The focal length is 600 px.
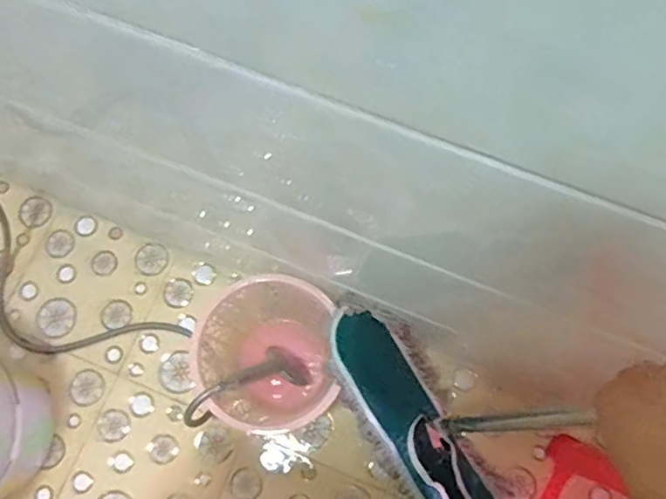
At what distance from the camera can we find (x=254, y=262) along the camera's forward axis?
1254mm

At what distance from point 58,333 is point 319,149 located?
25.71 inches

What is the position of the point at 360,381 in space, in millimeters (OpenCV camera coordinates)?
(45, 222, 1001)

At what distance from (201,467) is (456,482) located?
48.0 cm

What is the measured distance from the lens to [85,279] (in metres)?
1.248

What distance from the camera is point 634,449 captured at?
0.385 meters

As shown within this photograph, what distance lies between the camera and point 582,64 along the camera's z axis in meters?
1.141

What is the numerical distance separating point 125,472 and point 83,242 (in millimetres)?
479

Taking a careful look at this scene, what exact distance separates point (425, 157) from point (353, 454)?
0.586 m

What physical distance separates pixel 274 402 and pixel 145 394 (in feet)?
0.842

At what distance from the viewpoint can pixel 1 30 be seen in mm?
1059

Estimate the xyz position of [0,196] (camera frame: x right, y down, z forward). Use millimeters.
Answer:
(-714, -113, 1280)

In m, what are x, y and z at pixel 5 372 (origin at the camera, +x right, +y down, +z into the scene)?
(-0.656, 0.247, 1.195)

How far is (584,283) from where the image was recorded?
107.7 centimetres

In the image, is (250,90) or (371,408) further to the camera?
(250,90)

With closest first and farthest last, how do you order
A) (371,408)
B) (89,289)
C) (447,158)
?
1. (371,408)
2. (447,158)
3. (89,289)

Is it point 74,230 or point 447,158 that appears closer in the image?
point 447,158

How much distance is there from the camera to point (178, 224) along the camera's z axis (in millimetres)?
1281

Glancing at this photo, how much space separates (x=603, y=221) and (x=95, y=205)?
1013 mm

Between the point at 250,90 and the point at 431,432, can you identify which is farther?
the point at 250,90

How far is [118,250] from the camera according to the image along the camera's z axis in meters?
1.262

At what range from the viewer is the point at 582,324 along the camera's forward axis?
1087 mm

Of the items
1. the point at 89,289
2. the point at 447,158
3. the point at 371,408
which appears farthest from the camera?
the point at 89,289
